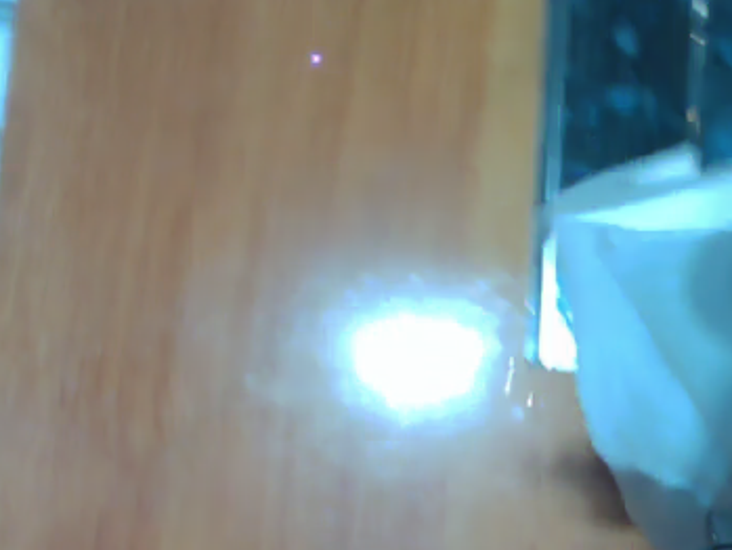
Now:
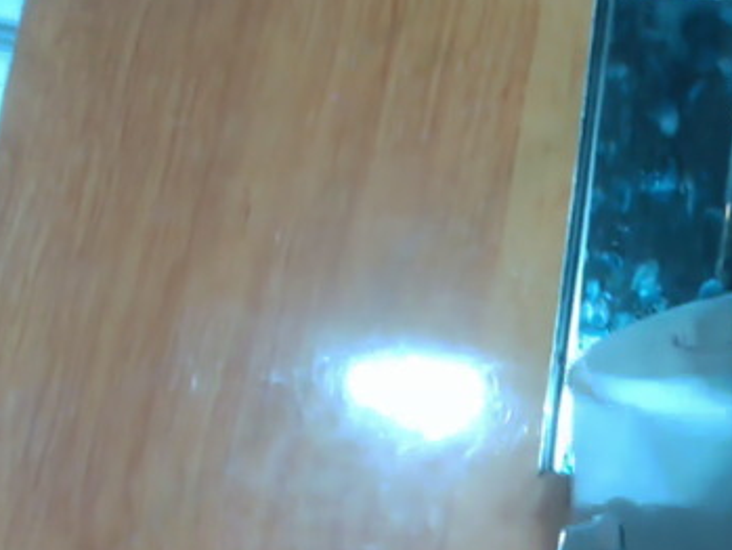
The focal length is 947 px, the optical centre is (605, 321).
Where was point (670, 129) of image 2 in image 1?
[628, 46]
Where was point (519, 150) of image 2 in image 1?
[487, 77]
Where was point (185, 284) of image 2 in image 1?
[192, 225]
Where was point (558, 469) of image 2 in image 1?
[551, 367]
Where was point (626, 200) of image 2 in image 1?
[591, 116]
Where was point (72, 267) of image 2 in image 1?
[87, 218]
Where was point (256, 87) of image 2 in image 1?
[240, 37]
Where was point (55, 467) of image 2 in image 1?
[91, 400]
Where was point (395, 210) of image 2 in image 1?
[378, 143]
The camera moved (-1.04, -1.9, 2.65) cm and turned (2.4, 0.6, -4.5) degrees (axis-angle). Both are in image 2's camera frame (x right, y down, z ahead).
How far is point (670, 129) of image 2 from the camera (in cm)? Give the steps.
Match in image 1: (628, 46)
Lens distortion: small
Corrected for the turn = (628, 46) rotated by (-2.4, -0.6, 4.5) degrees = (638, 91)
Parallax in y = 91 - 129 = -38 px
Pixels from centre = 91 - 321 = -230 px
Depth = (focal length × move down - pixels from centre × move ahead) / parallax = (947 × (-1.9) - (-230) × 2.65) / (-38) = (-1799.3 - (-609.5)) / (-38) = -1189.8 / (-38) = 31.3 cm
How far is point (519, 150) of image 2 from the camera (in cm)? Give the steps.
Match in image 1: (487, 77)
Lens distortion: small
Corrected for the turn = (487, 77) rotated by (-2.4, -0.6, 4.5) degrees = (496, 110)
Parallax in y = 110 - 150 = -40 px
Pixels from centre = 110 - 321 = -211 px
Depth = (focal length × move down - pixels from centre × move ahead) / parallax = (947 × (-1.9) - (-211) × 2.65) / (-40) = (-1799.3 - (-559.15)) / (-40) = -1240.15 / (-40) = 31.0 cm
